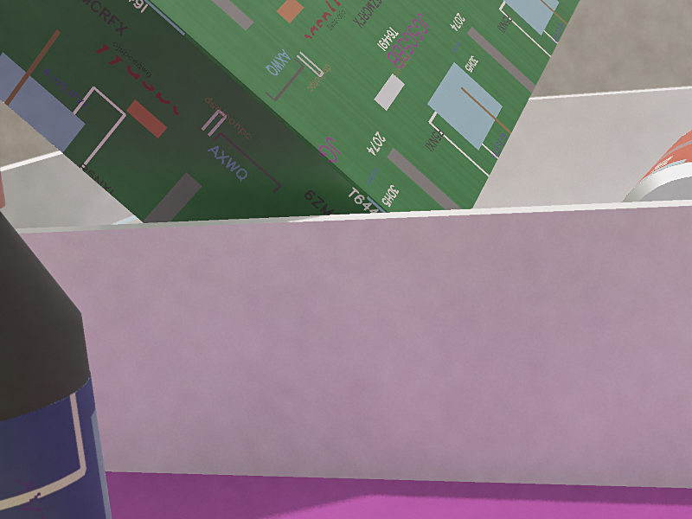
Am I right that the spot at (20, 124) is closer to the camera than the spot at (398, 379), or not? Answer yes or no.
No.
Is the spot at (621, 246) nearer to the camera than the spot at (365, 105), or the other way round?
Closer: the spot at (621, 246)
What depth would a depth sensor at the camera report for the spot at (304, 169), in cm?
Close to 40.4 cm.
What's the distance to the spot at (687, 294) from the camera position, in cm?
It's about 36.0 cm away.
